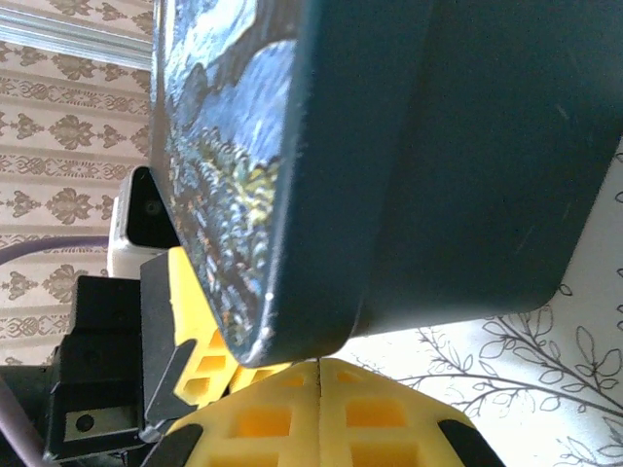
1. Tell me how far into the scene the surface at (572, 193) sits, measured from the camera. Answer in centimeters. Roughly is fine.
Estimated at 8 cm.
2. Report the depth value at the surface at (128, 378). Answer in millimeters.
The depth is 148 mm.
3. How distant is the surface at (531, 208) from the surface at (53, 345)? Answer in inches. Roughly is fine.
roughly 31 in
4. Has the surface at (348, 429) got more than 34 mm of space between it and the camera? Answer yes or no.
Yes
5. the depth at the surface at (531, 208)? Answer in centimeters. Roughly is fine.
7 cm.
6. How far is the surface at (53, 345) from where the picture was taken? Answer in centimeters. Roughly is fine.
Around 65 cm.
